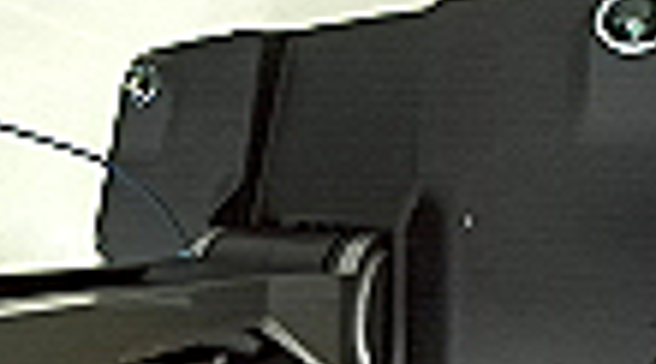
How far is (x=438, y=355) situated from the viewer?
0.450 m

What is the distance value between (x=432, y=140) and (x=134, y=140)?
39.2cm

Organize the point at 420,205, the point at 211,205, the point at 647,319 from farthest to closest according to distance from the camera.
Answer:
the point at 211,205 → the point at 420,205 → the point at 647,319

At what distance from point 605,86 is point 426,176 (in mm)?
157

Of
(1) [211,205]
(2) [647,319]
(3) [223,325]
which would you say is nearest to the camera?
(3) [223,325]

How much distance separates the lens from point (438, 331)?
452mm

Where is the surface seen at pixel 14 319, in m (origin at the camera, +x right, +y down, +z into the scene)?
(-0.114, 0.050, 0.194)

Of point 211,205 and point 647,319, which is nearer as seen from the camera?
point 647,319

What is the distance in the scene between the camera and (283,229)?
476 millimetres

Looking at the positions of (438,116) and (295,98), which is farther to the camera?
(295,98)

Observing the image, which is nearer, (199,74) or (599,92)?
(599,92)

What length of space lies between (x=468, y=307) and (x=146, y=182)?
0.402m

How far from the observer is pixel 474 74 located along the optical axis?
0.476 m

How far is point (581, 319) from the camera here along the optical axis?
1.375 feet

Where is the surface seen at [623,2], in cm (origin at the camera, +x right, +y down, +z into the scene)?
(23.2, -14.1, 42.8)

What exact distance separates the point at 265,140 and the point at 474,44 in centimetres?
24.8

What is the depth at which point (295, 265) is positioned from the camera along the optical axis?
1.399 ft

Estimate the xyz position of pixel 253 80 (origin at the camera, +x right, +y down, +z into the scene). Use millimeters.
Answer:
(-85, -115, 603)

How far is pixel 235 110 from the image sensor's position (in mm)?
606

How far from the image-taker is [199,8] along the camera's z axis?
994 millimetres

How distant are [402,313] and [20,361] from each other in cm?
29.8

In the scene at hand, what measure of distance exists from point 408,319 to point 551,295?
11.3cm

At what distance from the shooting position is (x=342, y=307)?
1.315 ft
